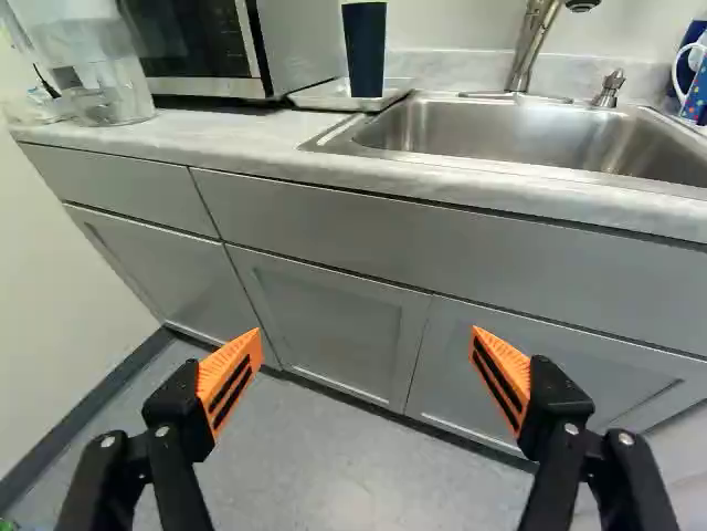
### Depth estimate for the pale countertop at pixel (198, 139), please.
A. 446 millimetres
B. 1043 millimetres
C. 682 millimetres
A. 446 millimetres

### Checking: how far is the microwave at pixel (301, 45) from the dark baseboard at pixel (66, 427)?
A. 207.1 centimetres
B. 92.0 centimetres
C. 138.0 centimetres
C. 138.0 centimetres

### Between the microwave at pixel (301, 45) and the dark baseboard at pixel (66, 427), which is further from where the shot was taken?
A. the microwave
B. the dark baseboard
B. the dark baseboard

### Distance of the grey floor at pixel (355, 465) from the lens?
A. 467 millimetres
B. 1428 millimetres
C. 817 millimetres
C. 817 millimetres

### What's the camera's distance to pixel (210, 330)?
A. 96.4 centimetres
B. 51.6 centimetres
A. 96.4 centimetres

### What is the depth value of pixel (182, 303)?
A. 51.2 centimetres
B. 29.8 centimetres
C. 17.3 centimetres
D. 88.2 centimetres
D. 88.2 centimetres

